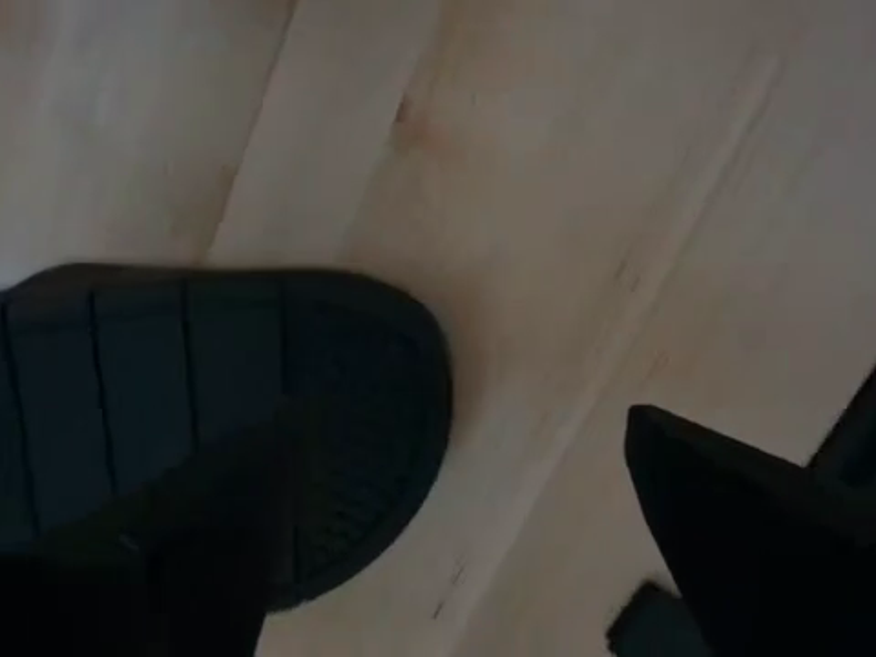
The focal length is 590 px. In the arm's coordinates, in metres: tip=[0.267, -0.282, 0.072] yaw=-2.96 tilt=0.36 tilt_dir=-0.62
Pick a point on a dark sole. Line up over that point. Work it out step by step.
Dark sole: pixel (20, 400)
Spot straight below the gripper: (509, 373)
Offset right in the picture ≈ -0.129 m
Offset up in the picture ≈ -0.005 m
Picture right, in the arm's axes = (cos(yaw), sin(yaw)) = (cos(-2.96), sin(-2.96)) = (-0.984, -0.181)
Picture up, in the arm's axes = (-sin(yaw), cos(yaw)) = (0.181, -0.984)
Move = offset right × picture right + offset up × picture up = -0.129 × (-0.984, -0.181) + (-0.005) × (0.181, -0.984) = (0.126, 0.028) m
New position = tip + move = (0.267, -0.282) + (0.126, 0.028) = (0.393, -0.254) m
Length of the move = √(0.126² + 0.028²) = 0.129 m
Lined up before the move (within 0.02 m)? 0.129 ≥ 0.02, so no
